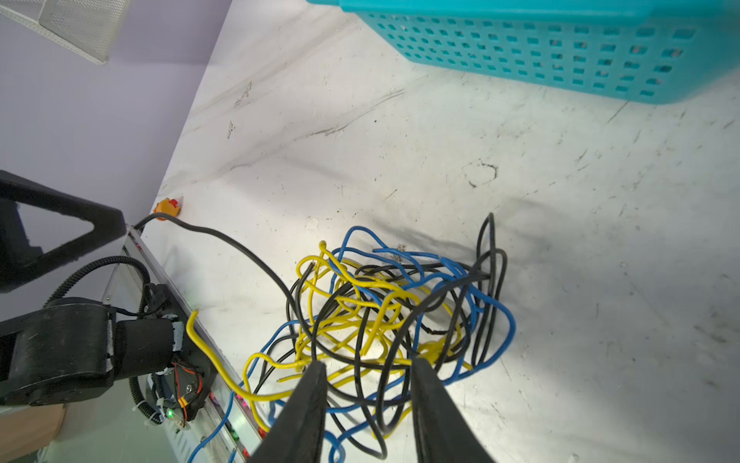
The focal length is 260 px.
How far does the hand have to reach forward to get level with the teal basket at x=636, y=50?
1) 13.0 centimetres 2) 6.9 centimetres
2
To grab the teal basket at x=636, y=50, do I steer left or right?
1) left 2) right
2
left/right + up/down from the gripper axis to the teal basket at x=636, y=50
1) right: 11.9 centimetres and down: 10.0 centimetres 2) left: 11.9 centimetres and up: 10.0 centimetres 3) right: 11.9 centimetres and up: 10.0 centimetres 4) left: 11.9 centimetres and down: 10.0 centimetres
3
